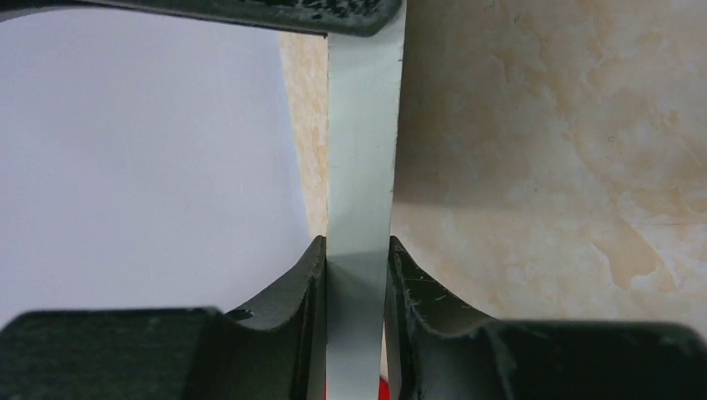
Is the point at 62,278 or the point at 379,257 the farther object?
the point at 62,278

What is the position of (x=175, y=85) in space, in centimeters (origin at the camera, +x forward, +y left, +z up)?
(52.4, 27.0, 16.8)

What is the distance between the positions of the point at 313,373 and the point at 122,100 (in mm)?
542

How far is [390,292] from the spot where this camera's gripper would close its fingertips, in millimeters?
35

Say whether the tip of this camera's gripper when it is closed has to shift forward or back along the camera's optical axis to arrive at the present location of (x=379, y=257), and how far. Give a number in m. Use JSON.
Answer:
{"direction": "back", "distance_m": 0.032}

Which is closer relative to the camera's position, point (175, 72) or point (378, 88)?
point (378, 88)

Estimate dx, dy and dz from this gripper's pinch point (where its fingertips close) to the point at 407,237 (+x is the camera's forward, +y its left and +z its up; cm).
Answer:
(23.2, -5.0, -2.0)

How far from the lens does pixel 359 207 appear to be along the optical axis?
0.110 m

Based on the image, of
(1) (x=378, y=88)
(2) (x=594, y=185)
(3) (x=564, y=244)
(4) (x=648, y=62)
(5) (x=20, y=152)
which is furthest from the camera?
(5) (x=20, y=152)

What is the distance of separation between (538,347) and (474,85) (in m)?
0.278

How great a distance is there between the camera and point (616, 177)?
20.7cm

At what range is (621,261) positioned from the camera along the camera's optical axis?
0.212 meters

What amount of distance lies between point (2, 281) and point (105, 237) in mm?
108

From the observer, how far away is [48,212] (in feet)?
1.460

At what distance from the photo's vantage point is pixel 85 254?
46.3cm

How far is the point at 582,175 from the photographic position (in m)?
0.223

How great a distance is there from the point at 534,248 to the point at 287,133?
452 mm

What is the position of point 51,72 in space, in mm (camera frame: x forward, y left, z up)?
(450, 390, 161)

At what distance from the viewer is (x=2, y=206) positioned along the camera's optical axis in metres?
0.423

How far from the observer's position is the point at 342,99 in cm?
9.8

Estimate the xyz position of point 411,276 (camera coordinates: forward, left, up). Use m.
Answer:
(0.101, -0.015, -0.021)

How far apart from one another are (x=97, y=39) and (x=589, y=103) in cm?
57.6

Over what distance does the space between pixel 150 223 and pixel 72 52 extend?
242mm

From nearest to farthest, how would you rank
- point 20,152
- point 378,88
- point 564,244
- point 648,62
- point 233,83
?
point 378,88, point 648,62, point 564,244, point 20,152, point 233,83

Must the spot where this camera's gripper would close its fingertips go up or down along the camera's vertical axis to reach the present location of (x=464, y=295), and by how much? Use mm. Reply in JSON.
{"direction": "down", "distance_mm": 67}

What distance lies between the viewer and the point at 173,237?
0.519m

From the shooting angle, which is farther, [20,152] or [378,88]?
[20,152]
